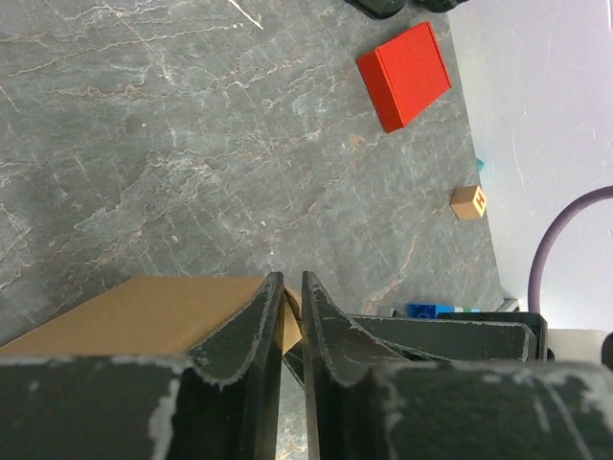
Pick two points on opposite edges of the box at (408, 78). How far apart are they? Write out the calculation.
Physical size ≈ 7.9 cm
Edges: (392, 39), (421, 111)
Size in pixels = √((421 − 392)² + (111 − 39)²) = 78 px
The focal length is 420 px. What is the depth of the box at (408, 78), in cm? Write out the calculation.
Depth = focal length × physical size ÷ size in pixels = 420 × 7.9 ÷ 78 = 42.5 cm
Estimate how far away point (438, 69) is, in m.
0.471
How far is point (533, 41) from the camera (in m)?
0.521
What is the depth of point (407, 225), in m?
0.449
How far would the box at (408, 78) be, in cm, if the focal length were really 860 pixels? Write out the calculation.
Depth = focal length × physical size ÷ size in pixels = 860 × 7.9 ÷ 78 = 87.1 cm
